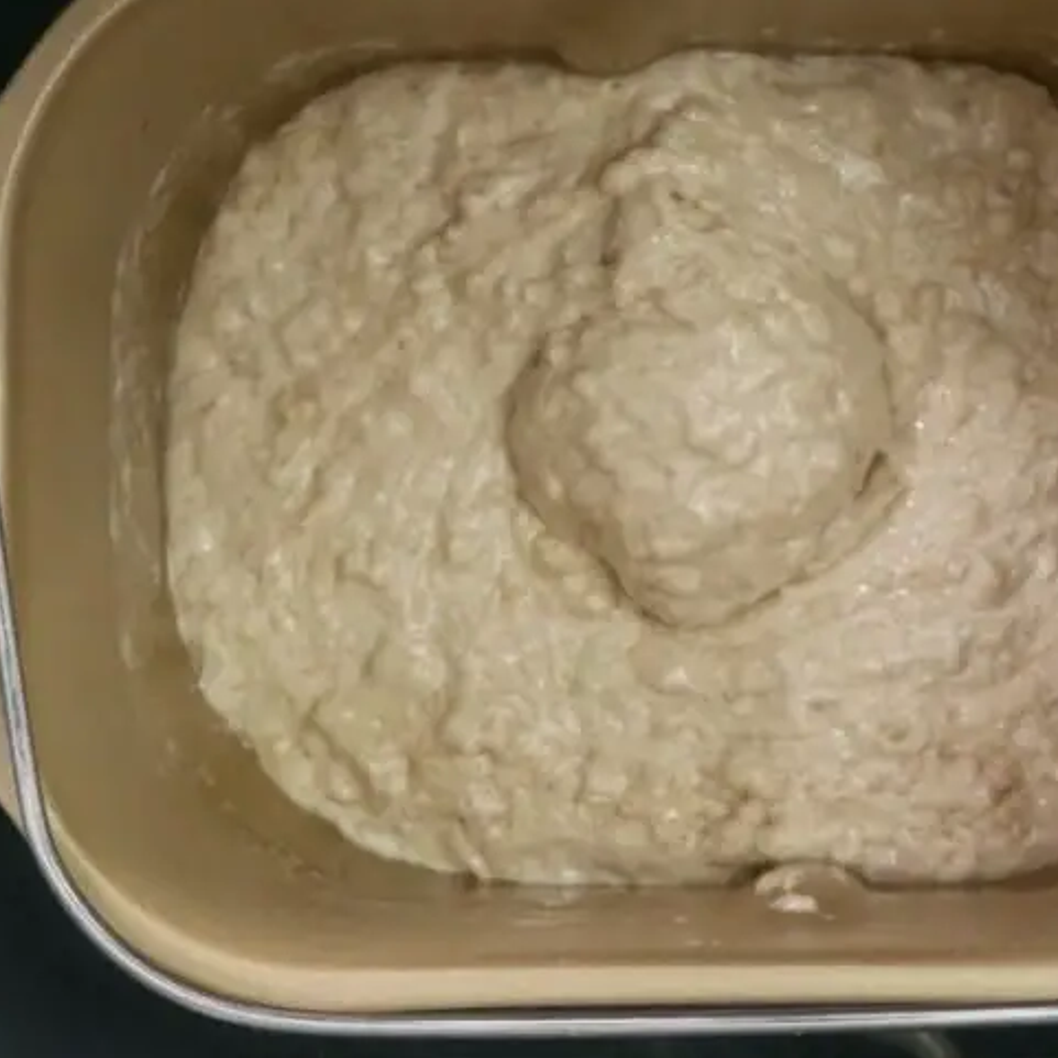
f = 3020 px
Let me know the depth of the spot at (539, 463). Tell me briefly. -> Somewhere near 47.4 centimeters.
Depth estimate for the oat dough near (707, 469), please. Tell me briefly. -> It's 46.9 centimeters away.
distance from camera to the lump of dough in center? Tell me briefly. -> It's 46.7 centimeters away.
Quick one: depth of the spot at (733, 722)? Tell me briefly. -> About 47.5 centimeters.
